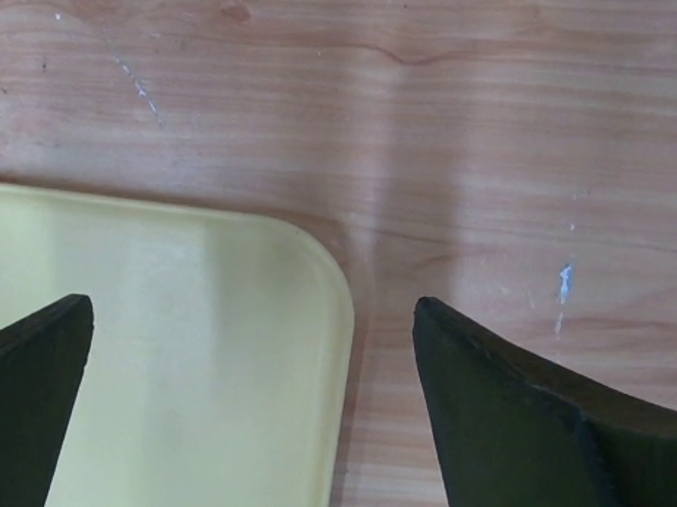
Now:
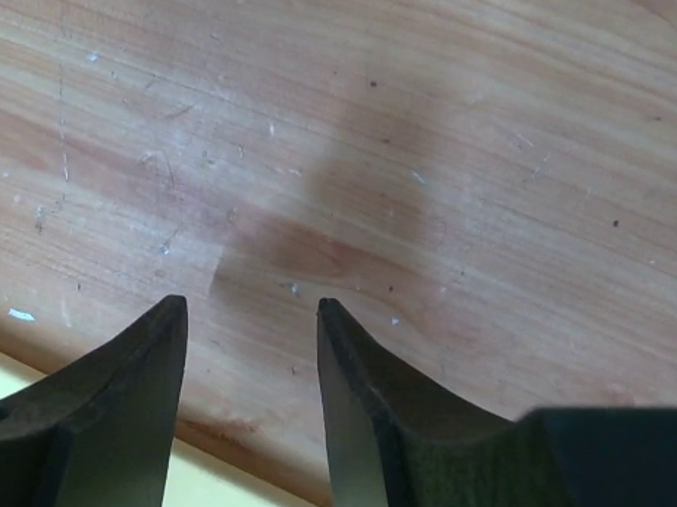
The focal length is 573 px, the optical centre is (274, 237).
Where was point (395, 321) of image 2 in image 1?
[58, 16]
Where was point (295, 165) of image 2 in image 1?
out of view
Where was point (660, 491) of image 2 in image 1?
on the gripper
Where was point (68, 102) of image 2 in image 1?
out of view
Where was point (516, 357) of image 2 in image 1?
[152, 9]
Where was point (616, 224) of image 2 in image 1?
out of view
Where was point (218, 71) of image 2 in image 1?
out of view
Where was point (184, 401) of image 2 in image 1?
out of view
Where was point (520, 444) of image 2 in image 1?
on the gripper
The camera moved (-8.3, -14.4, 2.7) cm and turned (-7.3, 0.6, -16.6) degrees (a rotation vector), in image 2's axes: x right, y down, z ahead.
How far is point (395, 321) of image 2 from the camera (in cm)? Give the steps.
Match in image 1: (58, 16)
Lens distortion: small
Corrected for the turn = (58, 16) rotated by (7.3, -0.6, 16.6) degrees = (125, -132)
Disparity in y = -132 - 321 = -453 px
Pixels from centre = -132 - 237 = -369 px
Depth = (focal length × move down - pixels from centre × move ahead) / disparity = (573 × (-14.4) - (-369) × 2.7) / (-453) = (-8251.2 - (-996.3)) / (-453) = -7254.9 / (-453) = 16.0 cm
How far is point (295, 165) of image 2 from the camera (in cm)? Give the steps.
Match in image 1: out of view, so can't triangulate
Estimated depth ≈ 15.4 cm
